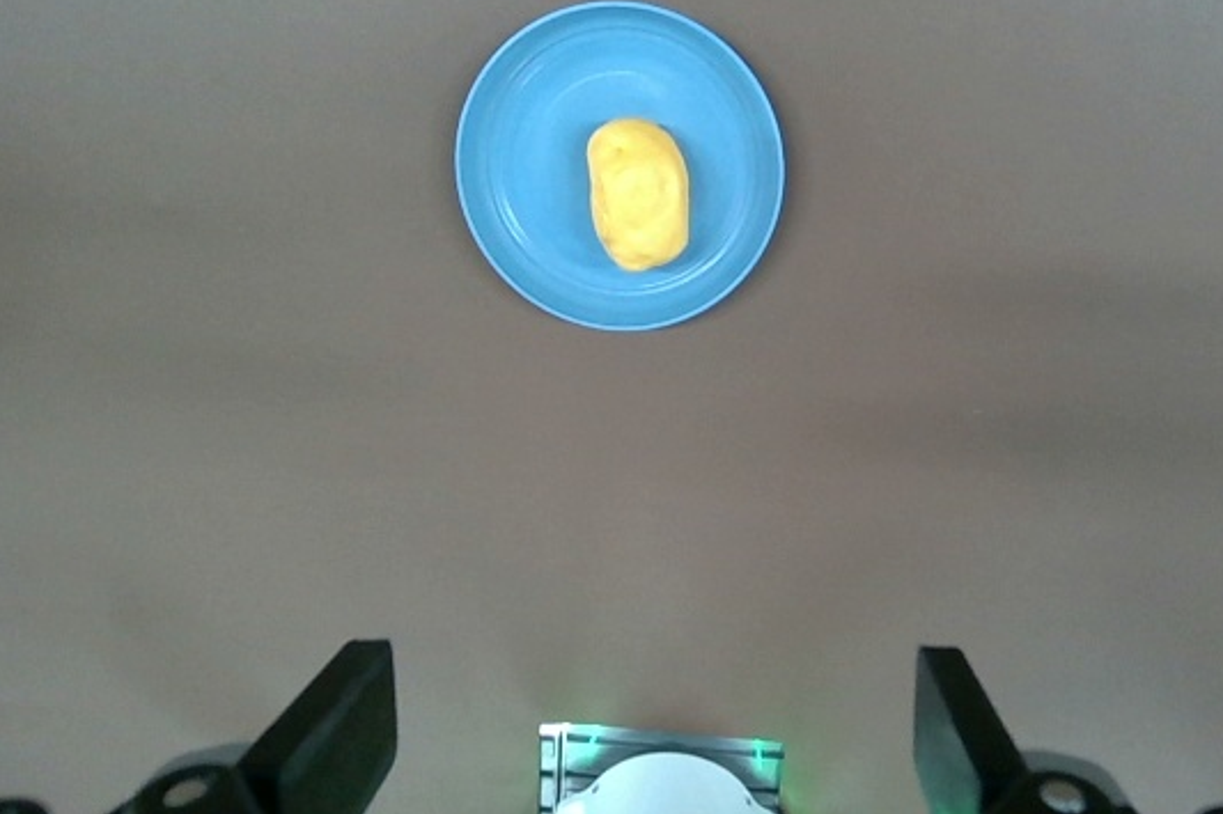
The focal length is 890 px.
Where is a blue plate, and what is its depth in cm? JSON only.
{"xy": [595, 63], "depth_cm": 53.2}
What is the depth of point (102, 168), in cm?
56.8
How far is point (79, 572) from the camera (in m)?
0.67
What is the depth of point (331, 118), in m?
0.56
